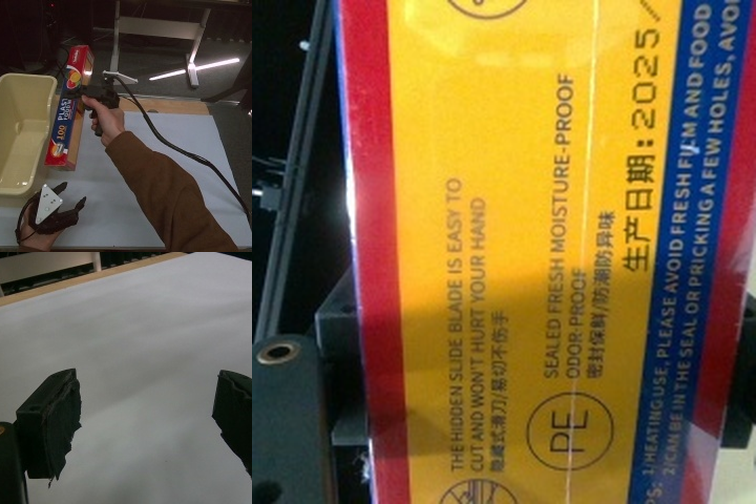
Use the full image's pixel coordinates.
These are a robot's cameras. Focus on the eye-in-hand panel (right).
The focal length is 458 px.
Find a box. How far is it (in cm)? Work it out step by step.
Position in the image: (559, 252)
Endpoints: (355, 252), (750, 252)
Size in the image = 750 - 355 = 395 px
Real size ~ 5.7 cm
Distance from the camera = focal length * real size / size in the image = 458 * 5.7 / 395 = 6.6 cm
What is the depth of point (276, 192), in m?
0.913
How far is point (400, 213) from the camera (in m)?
0.064
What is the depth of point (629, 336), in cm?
6.9
